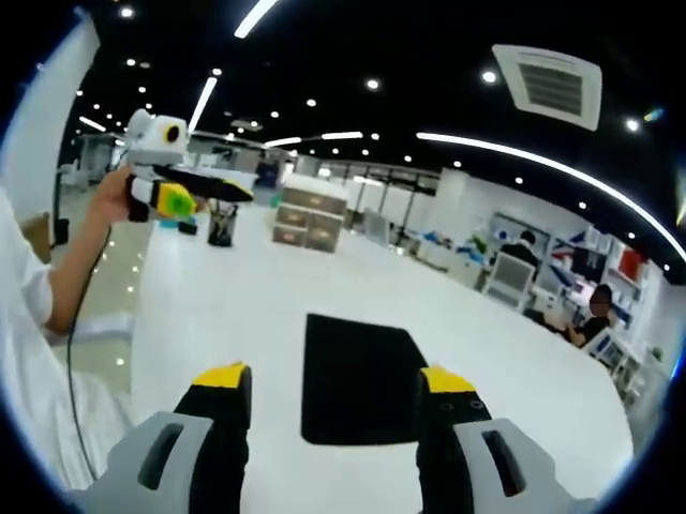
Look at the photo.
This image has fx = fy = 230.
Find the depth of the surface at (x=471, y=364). 0.348 m
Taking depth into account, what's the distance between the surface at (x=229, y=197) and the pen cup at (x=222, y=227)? 0.387 m
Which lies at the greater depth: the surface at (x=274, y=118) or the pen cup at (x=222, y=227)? The surface at (x=274, y=118)
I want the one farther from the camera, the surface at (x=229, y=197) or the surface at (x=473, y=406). The surface at (x=229, y=197)
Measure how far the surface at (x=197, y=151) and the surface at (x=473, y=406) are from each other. 7.472 m
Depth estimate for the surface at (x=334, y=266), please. 0.702 m
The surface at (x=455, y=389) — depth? 0.080 m
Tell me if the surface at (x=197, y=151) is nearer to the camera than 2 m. Nope
